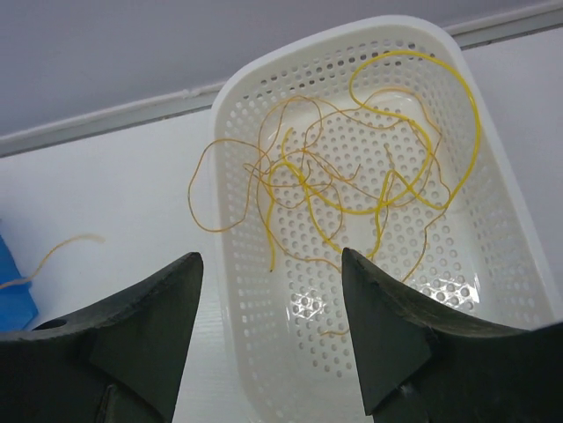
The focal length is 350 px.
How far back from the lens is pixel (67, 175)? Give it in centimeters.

51.4 cm

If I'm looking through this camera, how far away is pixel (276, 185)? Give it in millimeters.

393 mm

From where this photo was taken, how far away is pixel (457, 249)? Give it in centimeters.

32.3 cm

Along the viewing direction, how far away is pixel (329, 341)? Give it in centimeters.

33.6 cm

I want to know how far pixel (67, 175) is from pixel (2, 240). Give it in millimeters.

133 mm

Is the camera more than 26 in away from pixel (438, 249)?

No

